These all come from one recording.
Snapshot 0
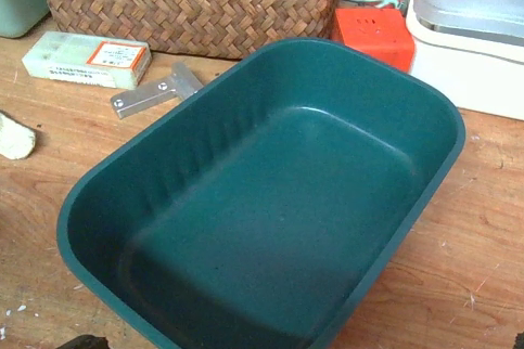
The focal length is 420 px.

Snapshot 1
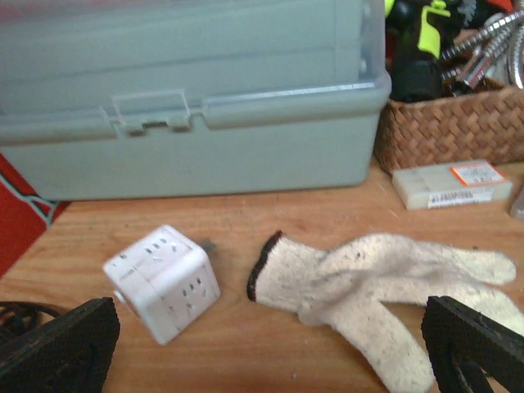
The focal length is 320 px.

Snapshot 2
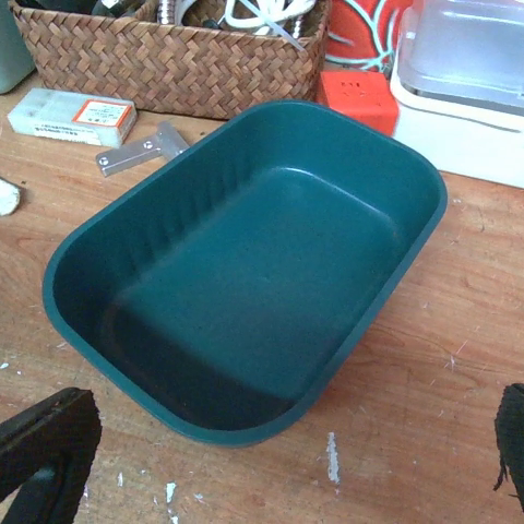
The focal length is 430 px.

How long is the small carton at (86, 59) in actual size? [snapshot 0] 0.102 m end to end.
